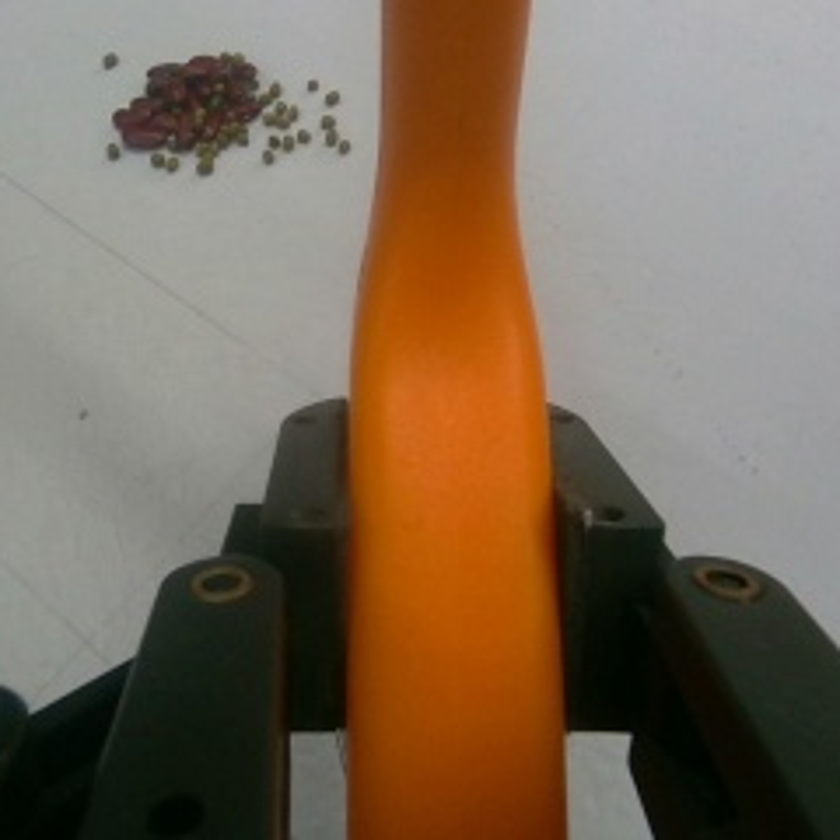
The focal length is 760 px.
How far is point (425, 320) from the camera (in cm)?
9.1
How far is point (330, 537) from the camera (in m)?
0.08
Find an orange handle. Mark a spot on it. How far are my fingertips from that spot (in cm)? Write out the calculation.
Where the fingertips would meet: pixel (419, 463), depth: about 11.2 cm
Orange handle: pixel (456, 645), depth: about 7.6 cm
Ahead = object depth - fingertip depth = 7.6 - 11.2 = -3.6 cm
Right of the fingertips: about 0.1 cm
Down from the fingertips: about 1.6 cm
Distance = sqrt(ahead^2 + right^2 + down^2) = sqrt((-3.6)^2 + 0.1^2 + 1.6^2) = 3.9 cm
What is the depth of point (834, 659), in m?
0.06
